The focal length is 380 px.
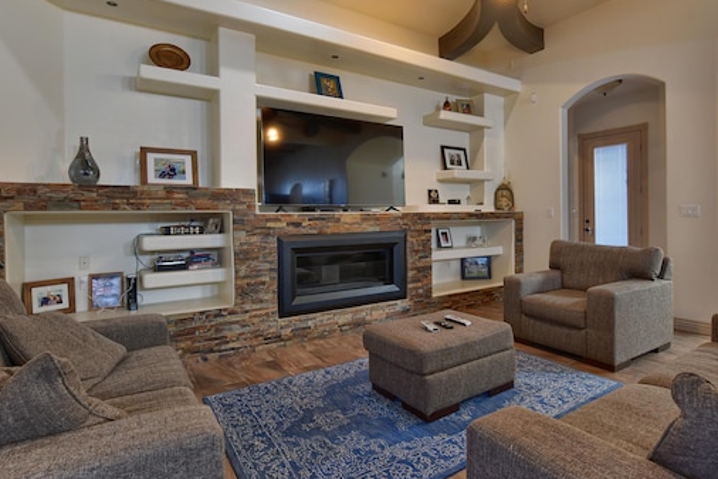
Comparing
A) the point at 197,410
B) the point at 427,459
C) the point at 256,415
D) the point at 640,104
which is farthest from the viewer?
the point at 640,104

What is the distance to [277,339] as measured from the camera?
321cm

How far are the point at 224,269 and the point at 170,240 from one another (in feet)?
1.44

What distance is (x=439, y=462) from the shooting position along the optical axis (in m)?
1.62

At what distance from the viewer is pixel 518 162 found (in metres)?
4.50

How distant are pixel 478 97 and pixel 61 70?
3.94m

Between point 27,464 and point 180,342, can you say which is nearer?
point 27,464

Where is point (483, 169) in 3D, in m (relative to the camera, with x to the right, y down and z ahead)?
(1.56, -0.88, 4.61)

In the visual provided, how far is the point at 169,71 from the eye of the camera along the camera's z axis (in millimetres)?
2786

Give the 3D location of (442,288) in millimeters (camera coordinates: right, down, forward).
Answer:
(941, 537, 4230)

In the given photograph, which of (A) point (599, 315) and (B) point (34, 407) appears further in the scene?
(A) point (599, 315)

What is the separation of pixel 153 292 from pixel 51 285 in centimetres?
61

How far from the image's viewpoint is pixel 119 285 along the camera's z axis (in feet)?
9.86

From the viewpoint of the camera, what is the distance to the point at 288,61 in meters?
3.49

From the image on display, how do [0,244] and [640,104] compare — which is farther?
[640,104]

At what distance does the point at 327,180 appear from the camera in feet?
11.3

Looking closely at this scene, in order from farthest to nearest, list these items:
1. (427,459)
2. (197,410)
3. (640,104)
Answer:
(640,104) → (427,459) → (197,410)

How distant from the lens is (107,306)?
297cm

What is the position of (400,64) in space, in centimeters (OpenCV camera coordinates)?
(39, -161, 339)

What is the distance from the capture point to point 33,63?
136 centimetres

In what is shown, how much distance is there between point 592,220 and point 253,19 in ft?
16.8

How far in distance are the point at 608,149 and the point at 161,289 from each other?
18.1 ft

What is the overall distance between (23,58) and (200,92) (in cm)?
186
